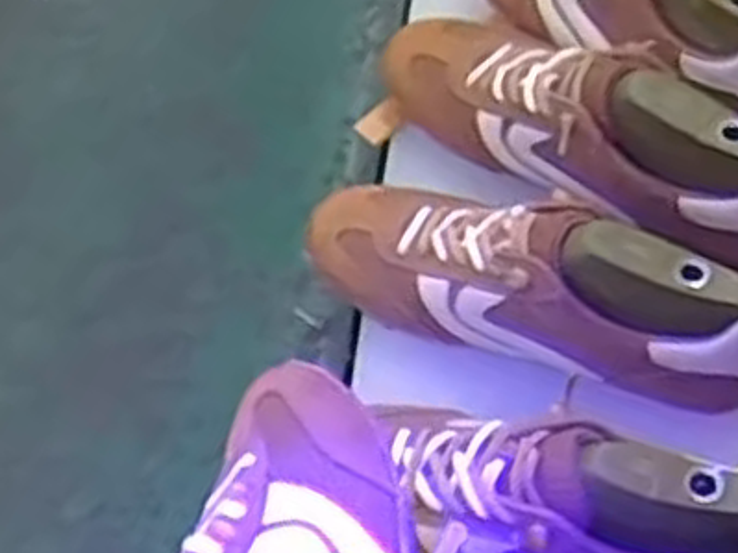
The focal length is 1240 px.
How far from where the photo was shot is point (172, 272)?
818 millimetres

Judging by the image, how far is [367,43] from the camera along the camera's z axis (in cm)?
90.6

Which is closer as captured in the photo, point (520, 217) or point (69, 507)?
point (520, 217)

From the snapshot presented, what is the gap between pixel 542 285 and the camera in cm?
61.3

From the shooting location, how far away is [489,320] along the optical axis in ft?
2.121

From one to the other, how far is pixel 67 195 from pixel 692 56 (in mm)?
434

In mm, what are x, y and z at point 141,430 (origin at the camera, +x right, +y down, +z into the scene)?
(-134, 90, 747)

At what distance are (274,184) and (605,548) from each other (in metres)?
0.384

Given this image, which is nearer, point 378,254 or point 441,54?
point 378,254

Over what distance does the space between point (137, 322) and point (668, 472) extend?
1.231ft

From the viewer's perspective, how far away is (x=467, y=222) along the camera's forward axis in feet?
2.190

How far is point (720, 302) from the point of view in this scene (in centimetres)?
59.4

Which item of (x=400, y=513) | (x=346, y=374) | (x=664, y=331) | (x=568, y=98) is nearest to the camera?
(x=400, y=513)

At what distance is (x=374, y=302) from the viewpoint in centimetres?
68.7

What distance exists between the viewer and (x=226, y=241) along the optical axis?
0.822m

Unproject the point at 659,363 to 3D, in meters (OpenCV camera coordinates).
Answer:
(0.144, 0.043, 0.618)

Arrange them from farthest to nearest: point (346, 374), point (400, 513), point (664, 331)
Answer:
1. point (346, 374)
2. point (664, 331)
3. point (400, 513)

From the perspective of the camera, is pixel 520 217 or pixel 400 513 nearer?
pixel 400 513

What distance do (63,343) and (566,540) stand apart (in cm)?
37.8

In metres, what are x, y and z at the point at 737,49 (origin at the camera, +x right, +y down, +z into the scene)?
(0.213, -0.132, 0.706)

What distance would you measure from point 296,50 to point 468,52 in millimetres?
202

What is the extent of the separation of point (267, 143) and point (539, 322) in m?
0.314

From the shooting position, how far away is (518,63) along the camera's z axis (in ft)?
2.412
